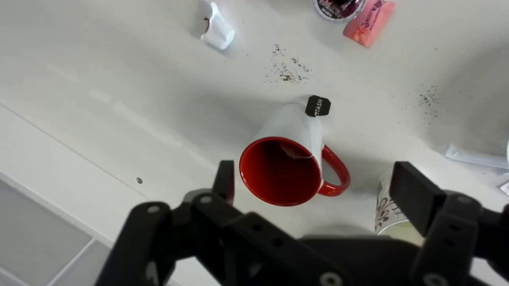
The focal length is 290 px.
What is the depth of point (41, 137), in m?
0.537
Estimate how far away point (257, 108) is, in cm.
39.5
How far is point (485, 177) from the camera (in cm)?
35.5
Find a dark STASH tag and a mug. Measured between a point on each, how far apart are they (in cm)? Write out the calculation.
Dark STASH tag: pixel (317, 105), depth ≈ 36.5 cm
Mug: pixel (274, 179), depth ≈ 34.6 cm
Difference across the image ≈ 10.6 cm
Depth difference = 36.5 - 34.6 = 1.9 cm
Straight-line distance = √(difference across the image² + depth difference²) = √(10.6² + 1.9²) = 10.8 cm
